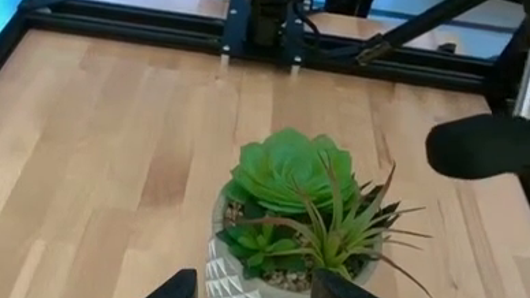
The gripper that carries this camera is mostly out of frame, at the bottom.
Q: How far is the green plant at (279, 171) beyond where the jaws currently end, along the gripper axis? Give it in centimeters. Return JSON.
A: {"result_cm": 22.2}
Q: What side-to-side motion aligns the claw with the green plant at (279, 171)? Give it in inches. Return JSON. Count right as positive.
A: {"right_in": 1.6}
